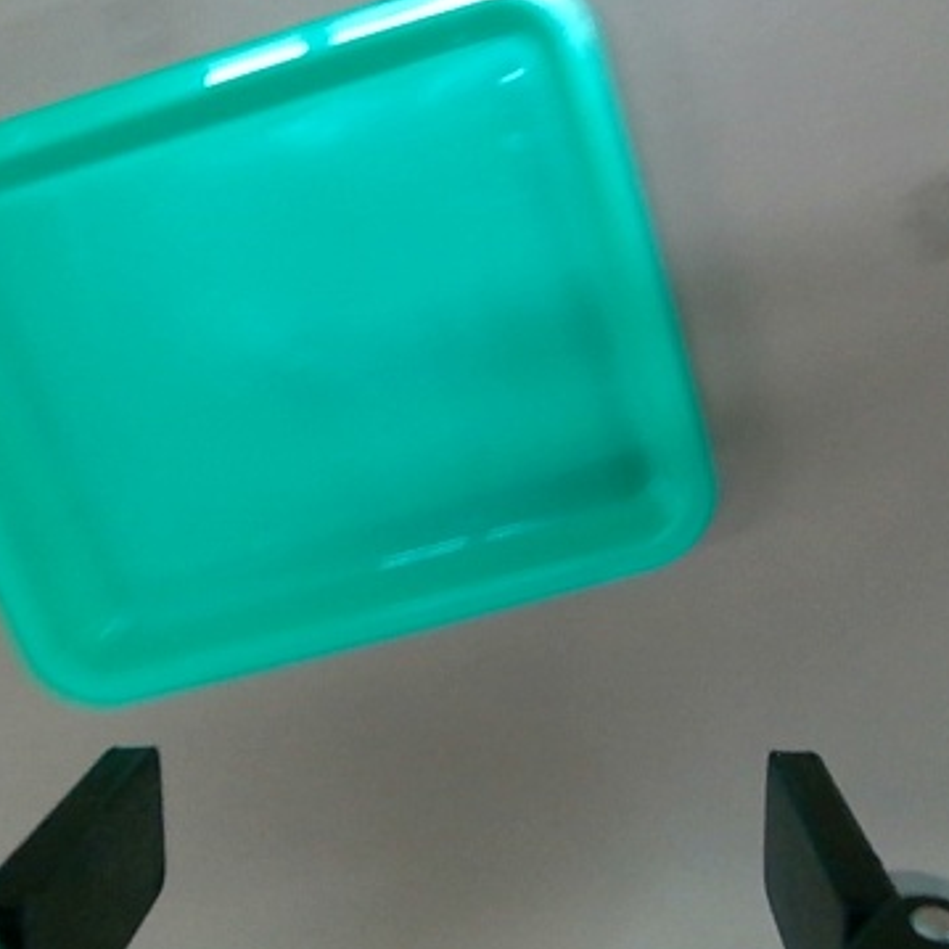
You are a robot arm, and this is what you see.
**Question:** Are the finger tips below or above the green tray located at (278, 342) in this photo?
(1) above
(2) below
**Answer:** (2) below

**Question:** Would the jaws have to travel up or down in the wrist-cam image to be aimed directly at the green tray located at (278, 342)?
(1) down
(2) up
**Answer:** (2) up

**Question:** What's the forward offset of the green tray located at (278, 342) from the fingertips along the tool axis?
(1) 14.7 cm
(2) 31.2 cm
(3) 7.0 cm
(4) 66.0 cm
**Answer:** (2) 31.2 cm

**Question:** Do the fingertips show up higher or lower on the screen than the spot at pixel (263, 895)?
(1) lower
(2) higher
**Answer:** (2) higher

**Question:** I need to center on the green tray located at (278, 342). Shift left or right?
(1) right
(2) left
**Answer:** (2) left

